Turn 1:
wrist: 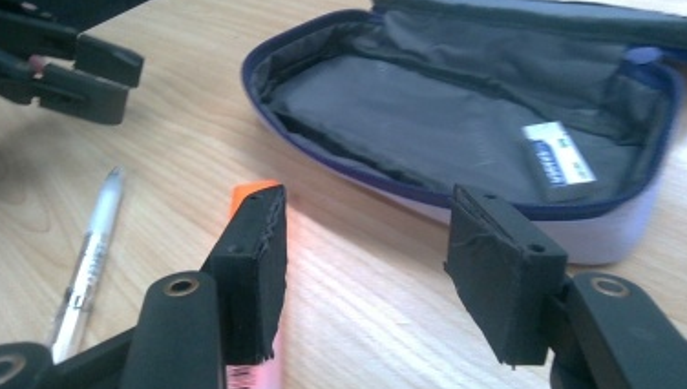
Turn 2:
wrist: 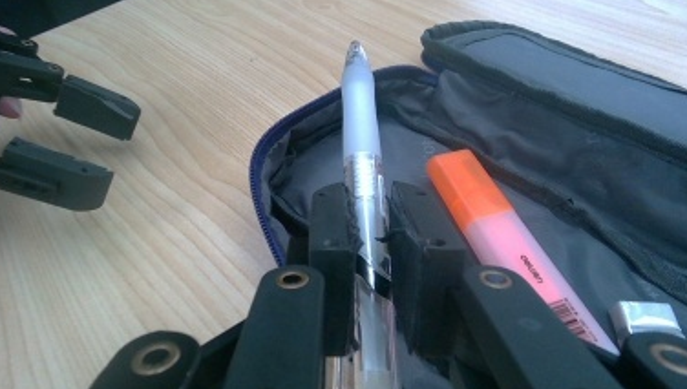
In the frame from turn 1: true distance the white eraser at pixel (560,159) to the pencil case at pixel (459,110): 0.07 metres
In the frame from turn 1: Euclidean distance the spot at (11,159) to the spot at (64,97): 0.11 metres
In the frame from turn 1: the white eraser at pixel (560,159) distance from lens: 0.18 metres
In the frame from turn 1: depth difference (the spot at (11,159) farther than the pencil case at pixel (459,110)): 0.04 metres
